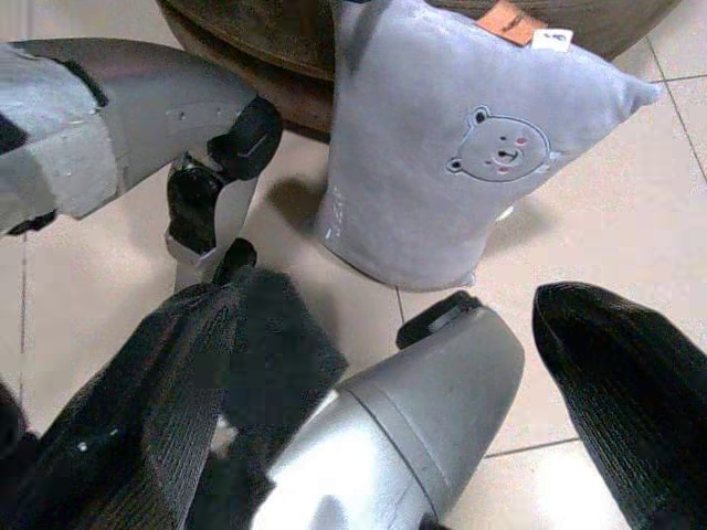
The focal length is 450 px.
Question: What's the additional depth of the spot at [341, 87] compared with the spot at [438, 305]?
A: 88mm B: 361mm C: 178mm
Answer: A

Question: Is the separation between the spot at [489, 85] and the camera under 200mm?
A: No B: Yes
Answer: A

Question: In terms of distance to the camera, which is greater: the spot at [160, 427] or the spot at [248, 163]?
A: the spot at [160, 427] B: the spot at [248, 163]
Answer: B

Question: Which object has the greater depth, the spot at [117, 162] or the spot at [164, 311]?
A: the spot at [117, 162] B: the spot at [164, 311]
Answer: A

